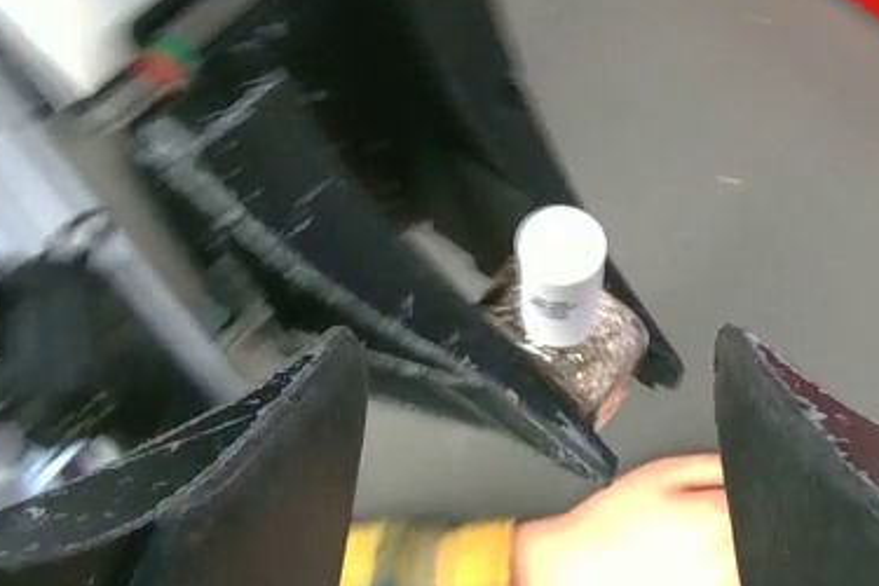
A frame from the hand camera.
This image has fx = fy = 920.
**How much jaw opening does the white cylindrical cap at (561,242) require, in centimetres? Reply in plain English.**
In reality, the white cylindrical cap at (561,242) is 1.6 cm wide.

